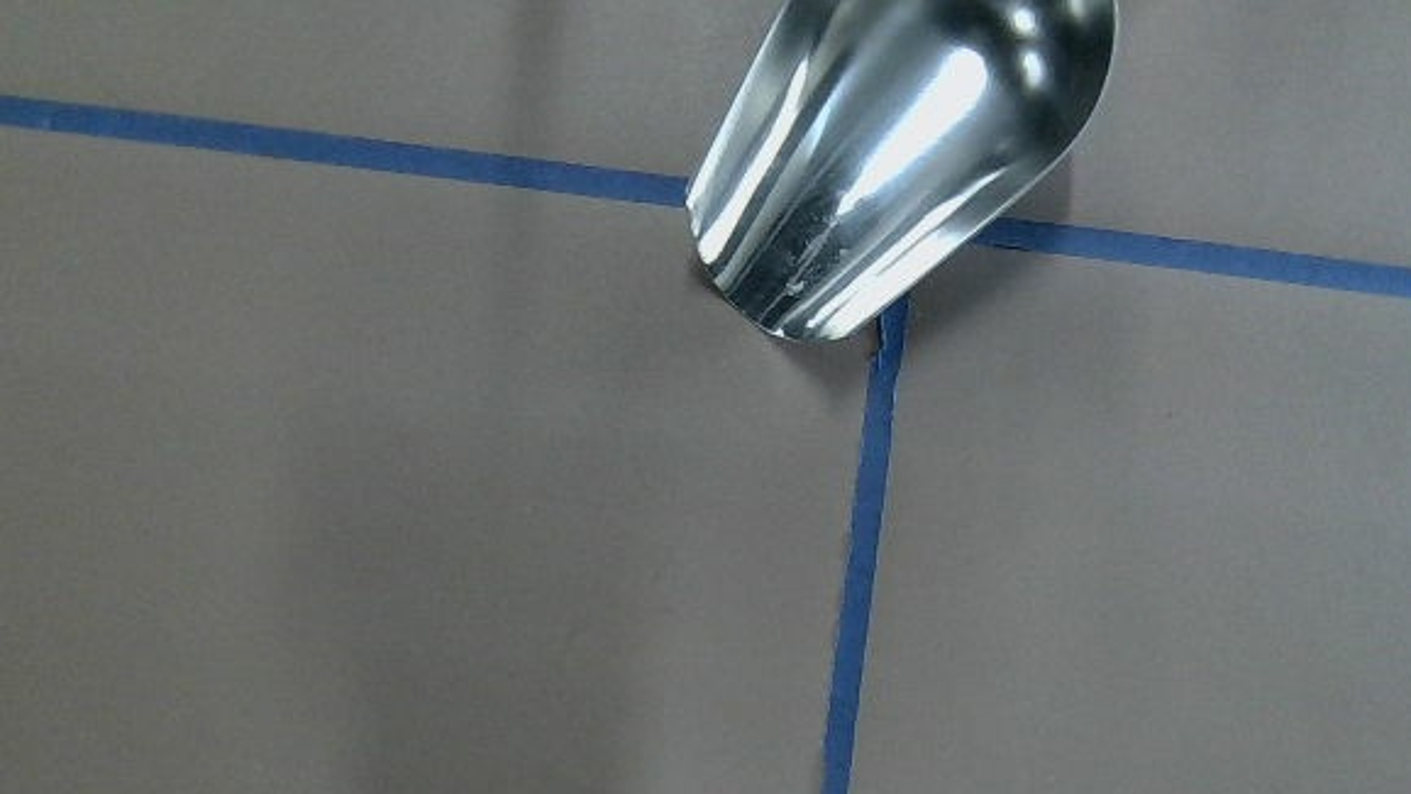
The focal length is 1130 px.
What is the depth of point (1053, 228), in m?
0.372
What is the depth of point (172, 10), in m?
0.372
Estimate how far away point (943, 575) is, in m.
0.374
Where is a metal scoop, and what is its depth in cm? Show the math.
Location: (904, 128)
Edges: (759, 52), (1025, 193)
Span in the image = sqrt((1025 - 759)^2 + (193 - 52)^2) = 301 px
True span: about 9.1 cm
Depth = focal length * true span / span in the image = 1130 * 9.1 / 301 = 34.2 cm
